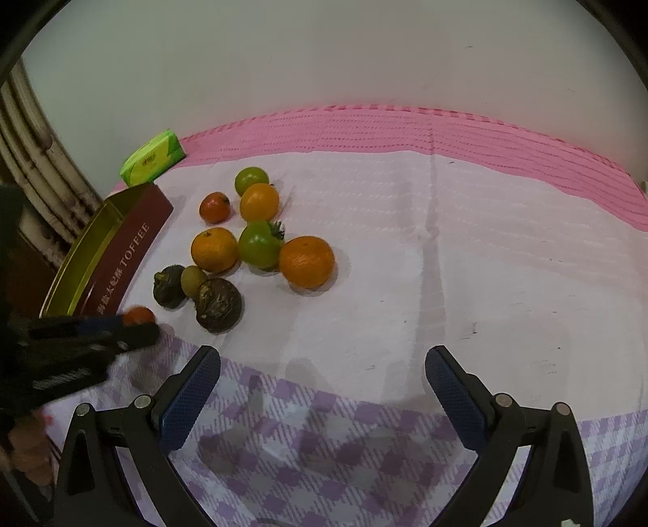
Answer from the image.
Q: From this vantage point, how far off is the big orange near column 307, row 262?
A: 155 millimeters
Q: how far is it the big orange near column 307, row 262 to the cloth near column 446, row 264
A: 97 millimeters
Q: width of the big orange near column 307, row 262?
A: 38 millimeters
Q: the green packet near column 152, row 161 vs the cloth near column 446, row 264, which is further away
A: the green packet
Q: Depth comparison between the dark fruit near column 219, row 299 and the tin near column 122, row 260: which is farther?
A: the tin
